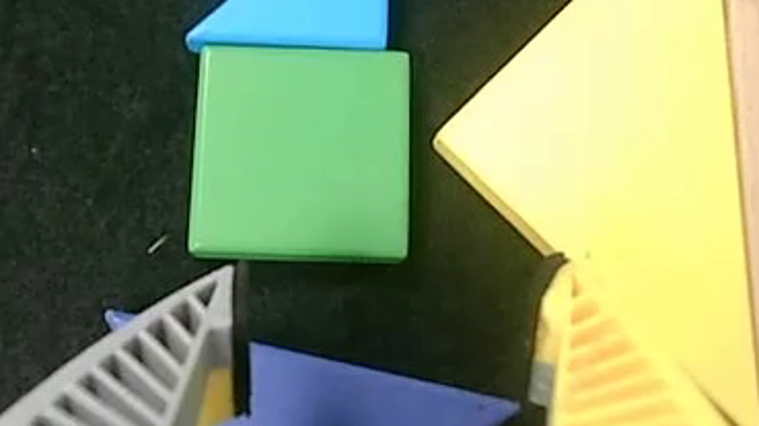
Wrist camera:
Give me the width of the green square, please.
about 3.5 cm
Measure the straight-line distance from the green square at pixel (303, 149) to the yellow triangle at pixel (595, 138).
about 4.8 cm
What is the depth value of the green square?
about 15.3 cm
